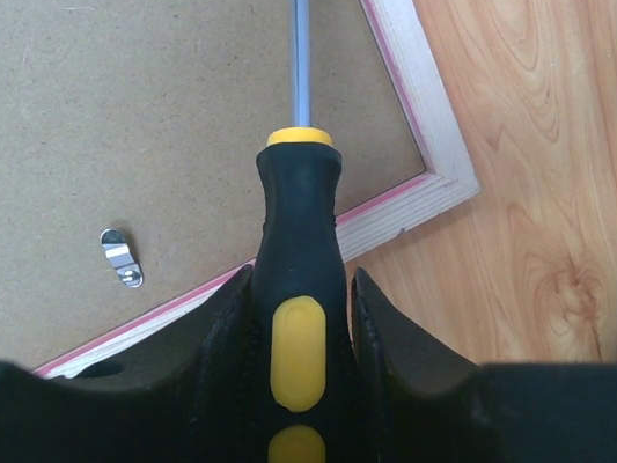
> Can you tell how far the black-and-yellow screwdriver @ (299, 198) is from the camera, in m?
Somewhere near 0.124 m.
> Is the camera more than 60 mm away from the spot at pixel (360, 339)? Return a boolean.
True
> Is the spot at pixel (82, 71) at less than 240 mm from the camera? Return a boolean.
True
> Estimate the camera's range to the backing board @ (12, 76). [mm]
Approximately 154 mm.
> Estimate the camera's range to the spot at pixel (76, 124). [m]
Its depth is about 0.161 m.
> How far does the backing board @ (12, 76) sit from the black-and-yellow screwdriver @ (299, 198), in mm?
102 mm or so.
